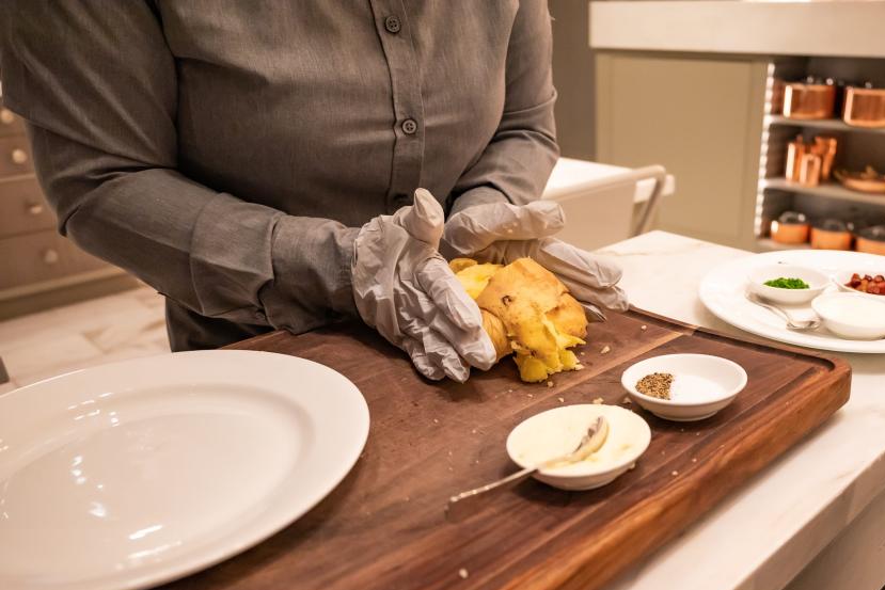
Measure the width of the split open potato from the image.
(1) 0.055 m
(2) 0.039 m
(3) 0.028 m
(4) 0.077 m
(4)
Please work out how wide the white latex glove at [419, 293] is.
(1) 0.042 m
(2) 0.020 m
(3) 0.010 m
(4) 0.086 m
(4)
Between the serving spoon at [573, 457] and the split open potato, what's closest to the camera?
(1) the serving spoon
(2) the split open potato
(1)
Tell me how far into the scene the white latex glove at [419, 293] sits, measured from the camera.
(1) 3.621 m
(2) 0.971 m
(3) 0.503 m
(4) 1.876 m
(2)
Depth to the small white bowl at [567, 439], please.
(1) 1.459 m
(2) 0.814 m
(2)
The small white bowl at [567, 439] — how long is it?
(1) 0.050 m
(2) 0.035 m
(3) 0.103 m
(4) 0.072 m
(3)
